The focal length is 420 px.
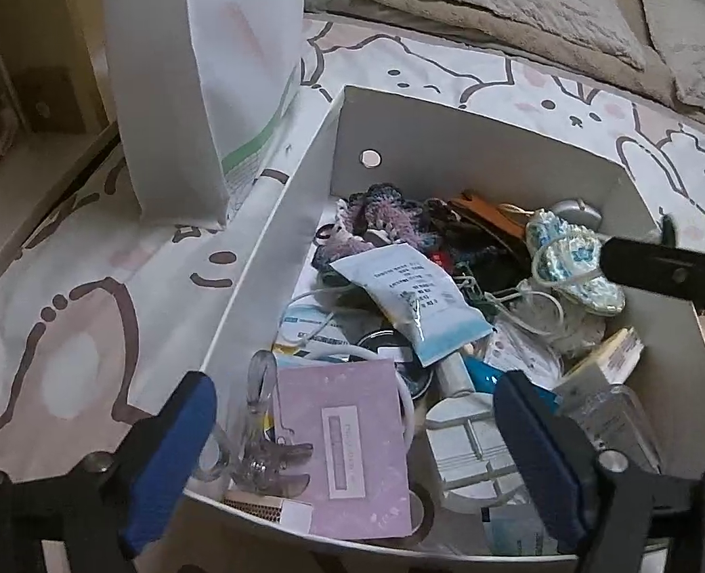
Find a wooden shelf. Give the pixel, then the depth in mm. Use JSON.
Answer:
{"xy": [64, 160], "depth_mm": 348}

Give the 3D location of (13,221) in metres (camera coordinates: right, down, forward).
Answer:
(-0.319, -0.056, 0.292)

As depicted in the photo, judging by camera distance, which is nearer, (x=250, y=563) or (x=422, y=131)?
(x=250, y=563)

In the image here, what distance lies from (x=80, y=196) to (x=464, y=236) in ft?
1.159

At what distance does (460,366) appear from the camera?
22.9 centimetres

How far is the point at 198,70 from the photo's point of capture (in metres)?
0.236

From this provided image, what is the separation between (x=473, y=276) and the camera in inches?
12.70

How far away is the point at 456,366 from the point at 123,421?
0.674ft

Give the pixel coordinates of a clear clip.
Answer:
(260, 431)

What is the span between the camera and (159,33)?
0.211 m

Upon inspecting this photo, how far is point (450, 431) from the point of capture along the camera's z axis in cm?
20.6

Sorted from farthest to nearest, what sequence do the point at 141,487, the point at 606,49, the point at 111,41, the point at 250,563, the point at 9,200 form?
1. the point at 606,49
2. the point at 9,200
3. the point at 111,41
4. the point at 250,563
5. the point at 141,487

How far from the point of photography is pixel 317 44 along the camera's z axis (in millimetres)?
607

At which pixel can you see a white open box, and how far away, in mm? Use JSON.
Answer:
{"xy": [274, 235], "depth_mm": 208}

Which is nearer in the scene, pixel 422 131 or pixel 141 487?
pixel 141 487

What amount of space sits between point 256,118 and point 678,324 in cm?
35.6

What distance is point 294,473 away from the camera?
0.647 ft

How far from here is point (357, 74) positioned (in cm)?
55.0

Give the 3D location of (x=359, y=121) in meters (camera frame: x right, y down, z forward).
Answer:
(0.006, -0.137, 0.328)

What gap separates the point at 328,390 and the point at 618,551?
171mm

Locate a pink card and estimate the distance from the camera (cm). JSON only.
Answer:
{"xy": [355, 444], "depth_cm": 19.9}
